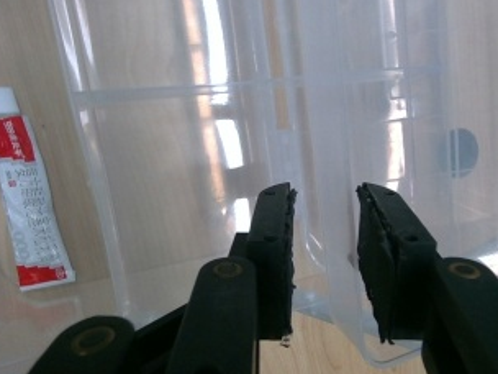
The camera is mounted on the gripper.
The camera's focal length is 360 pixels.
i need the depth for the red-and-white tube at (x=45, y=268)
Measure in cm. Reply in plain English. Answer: The distance from the camera to the red-and-white tube at (x=45, y=268) is 23.4 cm.
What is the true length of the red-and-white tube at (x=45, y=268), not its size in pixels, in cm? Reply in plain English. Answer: Physically, the red-and-white tube at (x=45, y=268) is about 12.9 cm in length.
